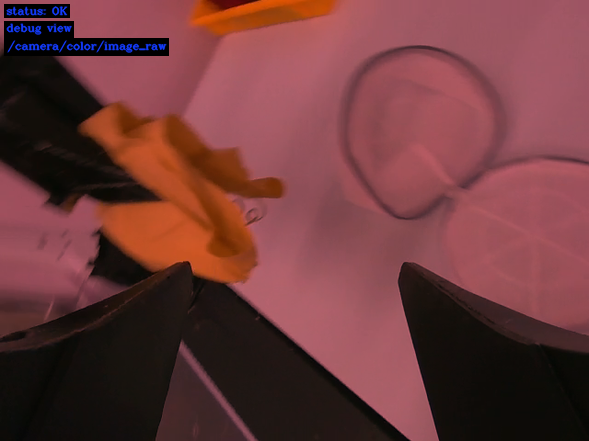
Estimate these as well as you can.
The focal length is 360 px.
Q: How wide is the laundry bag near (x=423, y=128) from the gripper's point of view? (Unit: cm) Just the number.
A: 16.2
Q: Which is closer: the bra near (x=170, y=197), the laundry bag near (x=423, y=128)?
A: bra
